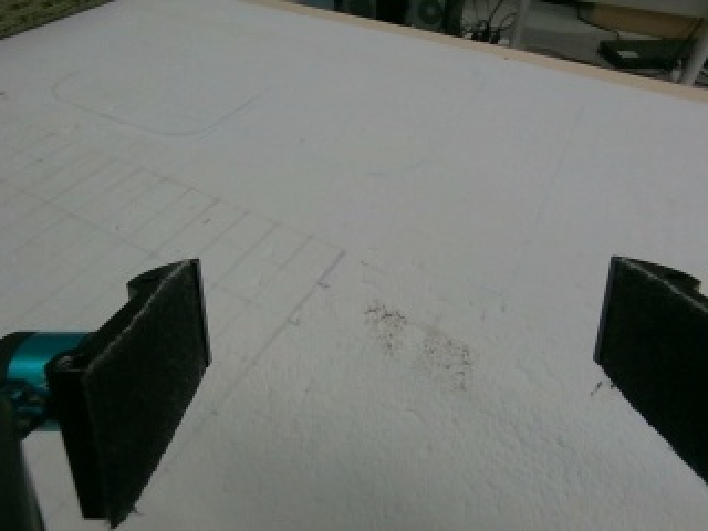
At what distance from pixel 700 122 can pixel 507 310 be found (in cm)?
23.6

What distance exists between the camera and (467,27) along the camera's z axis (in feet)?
6.602

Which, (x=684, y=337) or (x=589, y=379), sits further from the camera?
(x=589, y=379)

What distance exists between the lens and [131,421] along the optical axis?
68 millimetres

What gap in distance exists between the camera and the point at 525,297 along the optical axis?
21.3 centimetres

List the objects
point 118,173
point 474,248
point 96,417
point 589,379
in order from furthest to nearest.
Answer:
point 118,173, point 474,248, point 589,379, point 96,417

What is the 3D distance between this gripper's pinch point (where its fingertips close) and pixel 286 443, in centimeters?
8.2

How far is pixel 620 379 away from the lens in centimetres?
9.2

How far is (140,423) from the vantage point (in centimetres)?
7.1

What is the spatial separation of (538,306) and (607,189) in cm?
10.6

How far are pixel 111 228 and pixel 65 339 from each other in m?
0.187

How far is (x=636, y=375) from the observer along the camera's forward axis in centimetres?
8.7

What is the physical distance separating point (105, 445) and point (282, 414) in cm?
11.5

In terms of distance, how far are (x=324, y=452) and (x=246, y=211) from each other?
0.443 feet

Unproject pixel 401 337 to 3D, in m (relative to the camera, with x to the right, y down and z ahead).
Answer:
(0.019, 0.029, 0.196)

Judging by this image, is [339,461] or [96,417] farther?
[339,461]

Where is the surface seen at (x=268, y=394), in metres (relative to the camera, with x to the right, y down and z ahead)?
(-0.031, 0.048, 0.177)

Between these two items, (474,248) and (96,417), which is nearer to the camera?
(96,417)

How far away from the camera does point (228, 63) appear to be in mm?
380

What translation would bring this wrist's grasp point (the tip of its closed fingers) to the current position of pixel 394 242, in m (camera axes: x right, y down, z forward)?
(0.012, -0.018, 0.124)

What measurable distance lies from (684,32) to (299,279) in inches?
96.82

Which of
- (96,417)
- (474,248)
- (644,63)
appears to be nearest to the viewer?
(96,417)

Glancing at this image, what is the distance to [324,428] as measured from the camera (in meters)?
0.169

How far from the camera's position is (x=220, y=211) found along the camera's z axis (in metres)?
0.251

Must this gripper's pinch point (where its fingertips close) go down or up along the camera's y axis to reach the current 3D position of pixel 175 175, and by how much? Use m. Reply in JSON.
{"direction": "up", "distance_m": 0.057}

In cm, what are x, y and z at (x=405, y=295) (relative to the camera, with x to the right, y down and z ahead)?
(2.3, 1.3, 21.2)

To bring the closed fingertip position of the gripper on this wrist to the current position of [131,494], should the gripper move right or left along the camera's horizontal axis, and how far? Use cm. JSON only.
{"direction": "left", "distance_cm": 4.0}
